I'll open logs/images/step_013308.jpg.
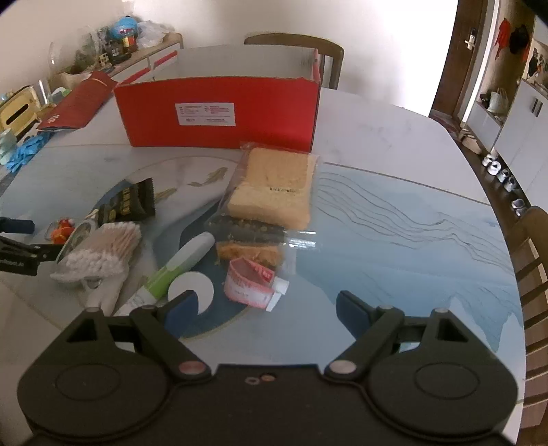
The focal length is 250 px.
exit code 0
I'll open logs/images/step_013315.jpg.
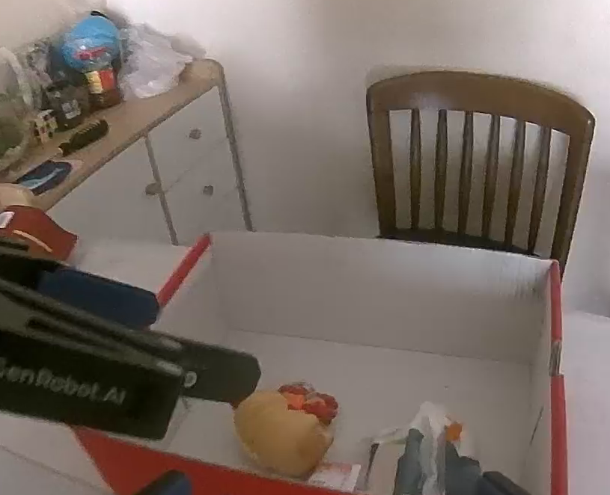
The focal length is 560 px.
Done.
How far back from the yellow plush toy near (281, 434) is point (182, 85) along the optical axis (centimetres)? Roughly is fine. 83
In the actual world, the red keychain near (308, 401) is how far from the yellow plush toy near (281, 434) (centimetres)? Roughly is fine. 5
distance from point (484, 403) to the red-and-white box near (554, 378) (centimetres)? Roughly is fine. 12
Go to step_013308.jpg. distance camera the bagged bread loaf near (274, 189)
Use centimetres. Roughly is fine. 25
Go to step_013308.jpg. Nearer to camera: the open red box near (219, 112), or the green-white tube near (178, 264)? green-white tube
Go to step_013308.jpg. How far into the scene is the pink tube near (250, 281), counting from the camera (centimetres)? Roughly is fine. 18
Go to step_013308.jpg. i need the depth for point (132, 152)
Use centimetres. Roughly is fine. 34
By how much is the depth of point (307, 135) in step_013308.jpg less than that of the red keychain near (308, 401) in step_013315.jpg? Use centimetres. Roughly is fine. 10
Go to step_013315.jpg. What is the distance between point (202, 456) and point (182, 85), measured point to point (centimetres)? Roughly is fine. 96
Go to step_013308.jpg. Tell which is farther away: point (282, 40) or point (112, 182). point (282, 40)
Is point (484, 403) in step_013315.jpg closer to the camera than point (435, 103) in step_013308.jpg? Yes
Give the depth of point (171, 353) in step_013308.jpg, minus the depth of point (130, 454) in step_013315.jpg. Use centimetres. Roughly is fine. -22
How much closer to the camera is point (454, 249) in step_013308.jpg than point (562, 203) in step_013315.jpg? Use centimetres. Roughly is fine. 77
